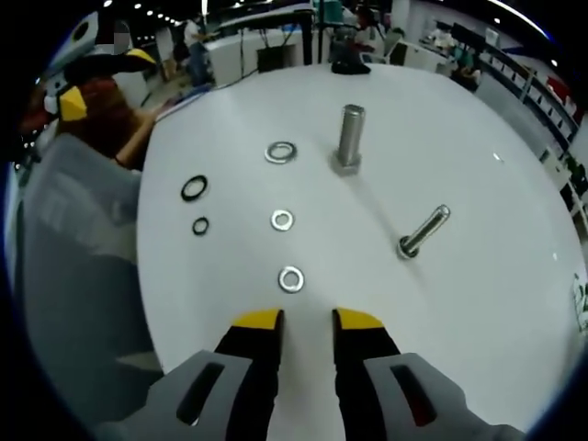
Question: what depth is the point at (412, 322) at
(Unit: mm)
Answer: 115 millimetres or so.

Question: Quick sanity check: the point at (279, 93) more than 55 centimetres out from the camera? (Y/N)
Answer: N

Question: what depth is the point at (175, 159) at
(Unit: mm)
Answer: I'd say 215 millimetres.

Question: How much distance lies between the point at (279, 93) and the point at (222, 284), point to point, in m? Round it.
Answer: 0.32 metres or so.

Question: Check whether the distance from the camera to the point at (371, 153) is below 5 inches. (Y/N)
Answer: N

